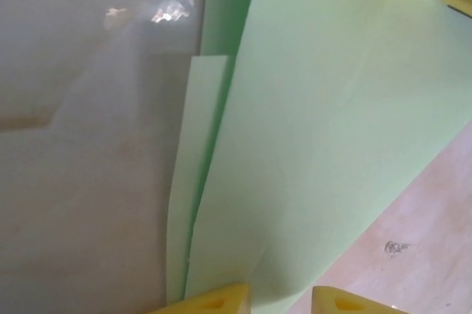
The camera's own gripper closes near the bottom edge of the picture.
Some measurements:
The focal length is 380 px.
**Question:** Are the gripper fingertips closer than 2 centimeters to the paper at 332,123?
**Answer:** no

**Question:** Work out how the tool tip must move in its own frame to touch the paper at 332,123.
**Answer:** right: 1.2 centimeters, then up: 4.0 centimeters, then forward: 1.8 centimeters

